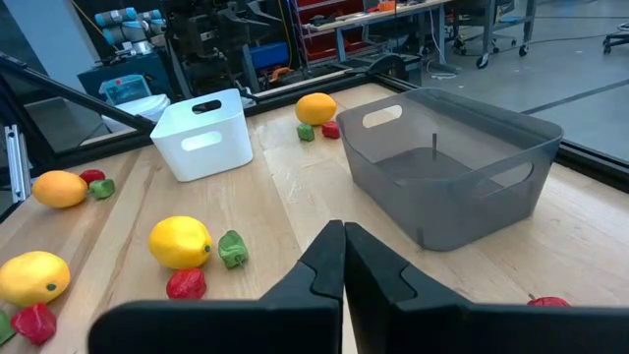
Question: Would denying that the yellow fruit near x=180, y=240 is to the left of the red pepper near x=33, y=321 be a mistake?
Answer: no

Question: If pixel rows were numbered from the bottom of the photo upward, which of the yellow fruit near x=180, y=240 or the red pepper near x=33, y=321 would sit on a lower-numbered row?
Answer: the red pepper

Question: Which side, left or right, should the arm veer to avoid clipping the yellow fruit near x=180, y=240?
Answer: right

